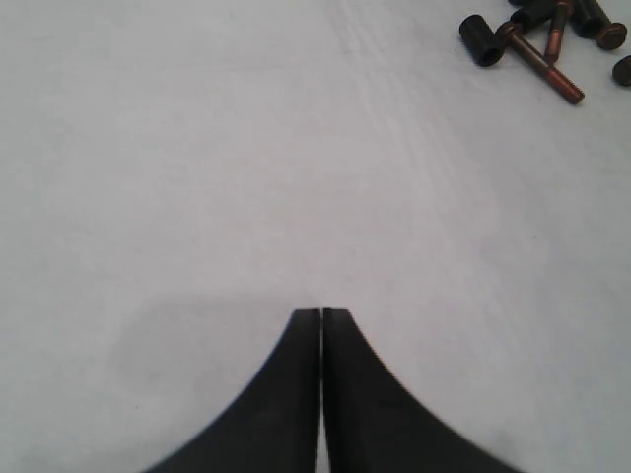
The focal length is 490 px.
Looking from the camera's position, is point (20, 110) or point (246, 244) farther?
point (20, 110)

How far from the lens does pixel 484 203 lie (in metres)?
0.27

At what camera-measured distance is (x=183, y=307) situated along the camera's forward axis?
0.21m

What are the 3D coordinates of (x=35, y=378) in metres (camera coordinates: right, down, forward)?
(-0.109, 0.064, 0.192)

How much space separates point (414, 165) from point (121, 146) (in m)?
0.16

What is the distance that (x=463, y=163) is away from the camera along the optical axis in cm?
28.0

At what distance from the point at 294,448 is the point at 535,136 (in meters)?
0.28

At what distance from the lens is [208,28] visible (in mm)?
327

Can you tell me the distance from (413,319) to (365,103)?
5.45 inches

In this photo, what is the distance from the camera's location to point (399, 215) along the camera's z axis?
0.836ft

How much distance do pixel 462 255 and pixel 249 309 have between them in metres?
0.11

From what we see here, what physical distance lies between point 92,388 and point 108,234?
0.236 ft

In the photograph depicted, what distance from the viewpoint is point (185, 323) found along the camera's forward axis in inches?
8.33

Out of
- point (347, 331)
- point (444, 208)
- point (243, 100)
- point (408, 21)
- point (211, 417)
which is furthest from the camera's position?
point (408, 21)

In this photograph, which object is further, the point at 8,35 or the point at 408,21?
the point at 408,21

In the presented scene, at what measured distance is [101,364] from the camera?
0.20m

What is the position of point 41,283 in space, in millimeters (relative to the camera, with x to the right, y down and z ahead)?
(-120, 30, 214)

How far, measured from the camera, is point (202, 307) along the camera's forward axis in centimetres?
21.6

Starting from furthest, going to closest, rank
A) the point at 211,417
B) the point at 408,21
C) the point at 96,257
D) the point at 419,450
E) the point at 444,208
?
the point at 408,21 → the point at 444,208 → the point at 96,257 → the point at 211,417 → the point at 419,450

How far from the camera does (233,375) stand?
0.660 feet

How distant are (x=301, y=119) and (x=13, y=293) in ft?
0.56

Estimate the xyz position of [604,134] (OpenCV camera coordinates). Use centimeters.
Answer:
(18.2, -5.1, 31.0)

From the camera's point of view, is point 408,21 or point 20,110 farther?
point 408,21
